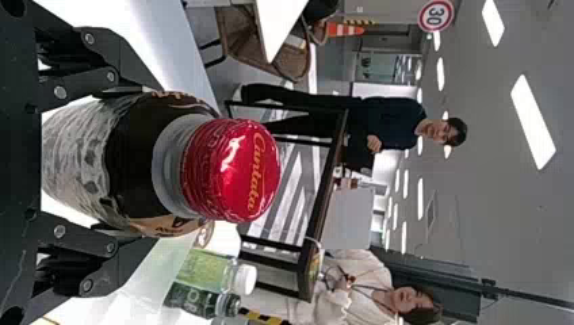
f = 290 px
Lengthwise, the bottle @ (211, 272) comes in at around 10.5 cm.
The bottle @ (211, 272) lies at roughly 40.8 cm from the camera.
